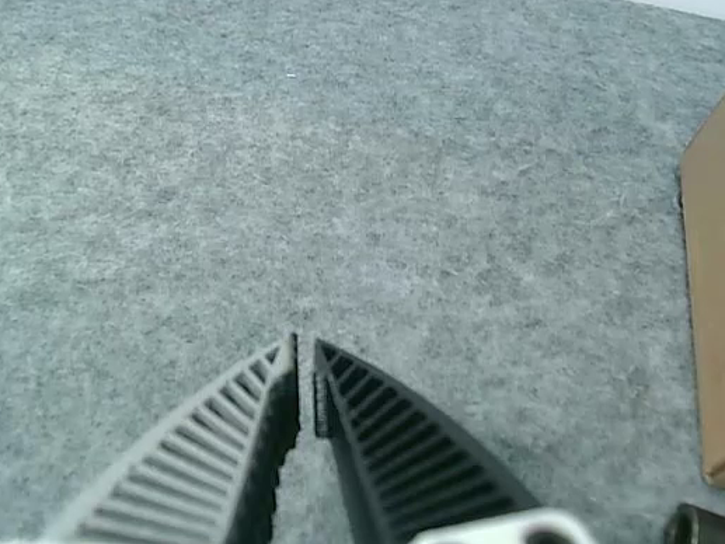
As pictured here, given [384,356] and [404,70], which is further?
[404,70]

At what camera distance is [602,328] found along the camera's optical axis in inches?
10.08

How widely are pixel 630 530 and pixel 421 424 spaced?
14.7 cm

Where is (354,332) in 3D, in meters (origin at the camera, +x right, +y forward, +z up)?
(-0.003, 0.244, -0.024)

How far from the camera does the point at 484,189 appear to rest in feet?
0.960

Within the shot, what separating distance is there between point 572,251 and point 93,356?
199mm

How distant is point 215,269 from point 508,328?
12.0 cm

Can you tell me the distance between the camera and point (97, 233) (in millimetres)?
260

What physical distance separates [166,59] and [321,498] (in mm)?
232

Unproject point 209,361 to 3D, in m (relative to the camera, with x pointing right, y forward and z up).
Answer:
(-0.056, 0.231, -0.032)

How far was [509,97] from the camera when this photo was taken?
32.9cm

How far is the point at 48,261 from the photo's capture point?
0.821 ft

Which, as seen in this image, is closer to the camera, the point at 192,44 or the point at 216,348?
the point at 216,348

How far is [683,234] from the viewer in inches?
11.33

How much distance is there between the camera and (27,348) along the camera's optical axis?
228mm

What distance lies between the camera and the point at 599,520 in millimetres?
212

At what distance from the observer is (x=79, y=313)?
23.9cm

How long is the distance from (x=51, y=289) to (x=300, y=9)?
0.208 m

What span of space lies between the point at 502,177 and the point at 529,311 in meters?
0.073

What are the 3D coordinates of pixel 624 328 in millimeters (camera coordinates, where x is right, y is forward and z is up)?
(107, 257, -23)
